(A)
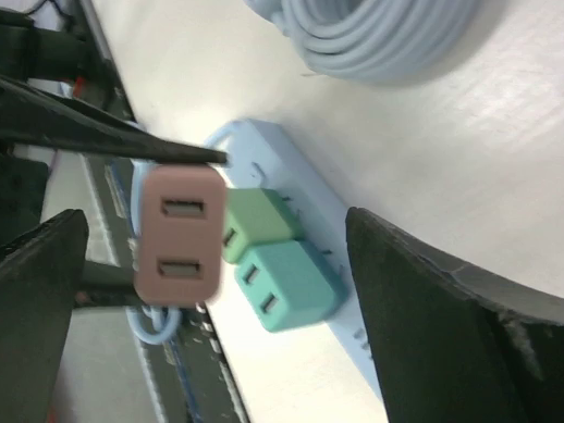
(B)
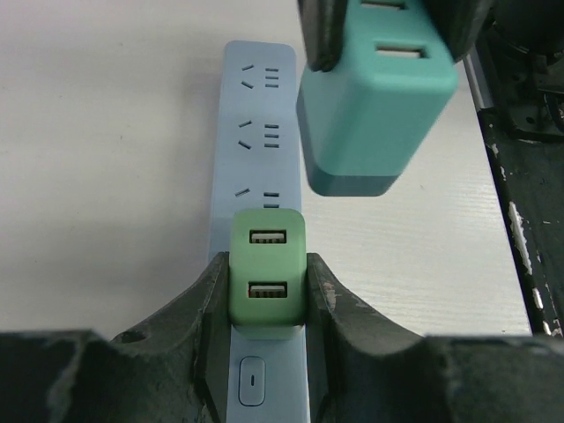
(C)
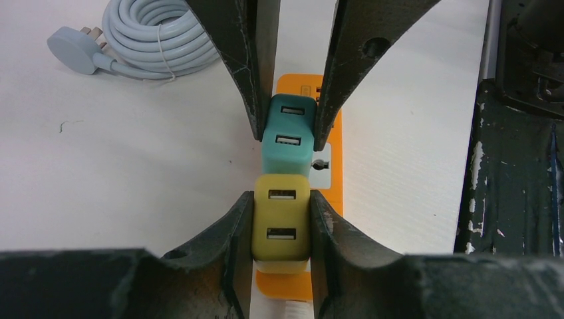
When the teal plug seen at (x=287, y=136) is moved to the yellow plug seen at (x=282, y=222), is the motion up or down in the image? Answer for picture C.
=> Down.
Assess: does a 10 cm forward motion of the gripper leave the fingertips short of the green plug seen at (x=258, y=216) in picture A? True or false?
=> False.
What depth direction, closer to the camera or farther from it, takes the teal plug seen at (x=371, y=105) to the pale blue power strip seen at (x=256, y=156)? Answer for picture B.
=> Farther.
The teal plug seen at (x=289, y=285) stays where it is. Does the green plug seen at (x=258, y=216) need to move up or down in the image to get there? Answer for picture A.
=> Down.
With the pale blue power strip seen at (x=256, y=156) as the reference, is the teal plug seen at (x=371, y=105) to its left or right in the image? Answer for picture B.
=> Right.
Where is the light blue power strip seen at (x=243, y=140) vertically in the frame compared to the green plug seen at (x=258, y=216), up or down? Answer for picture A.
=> Up.
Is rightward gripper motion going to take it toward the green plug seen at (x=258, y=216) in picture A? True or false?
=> True.
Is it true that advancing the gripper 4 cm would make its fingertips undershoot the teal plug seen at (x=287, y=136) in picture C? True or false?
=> False.
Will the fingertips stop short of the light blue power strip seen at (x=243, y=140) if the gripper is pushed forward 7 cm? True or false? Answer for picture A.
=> True.
